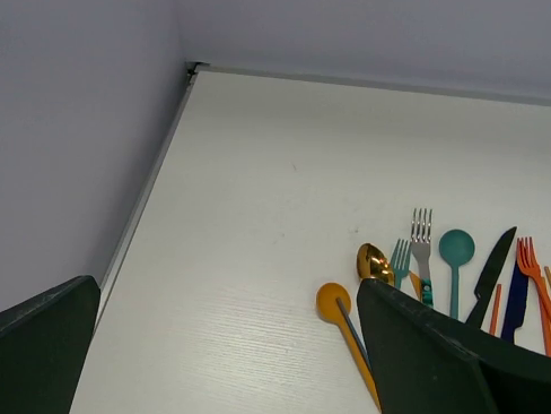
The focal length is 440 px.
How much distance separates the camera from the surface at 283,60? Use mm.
772 mm
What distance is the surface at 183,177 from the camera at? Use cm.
63.5 cm
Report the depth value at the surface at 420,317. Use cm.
10.5 cm
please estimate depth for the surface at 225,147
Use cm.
66.8 cm
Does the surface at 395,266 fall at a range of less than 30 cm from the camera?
no
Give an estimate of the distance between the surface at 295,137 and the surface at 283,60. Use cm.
17.3 cm
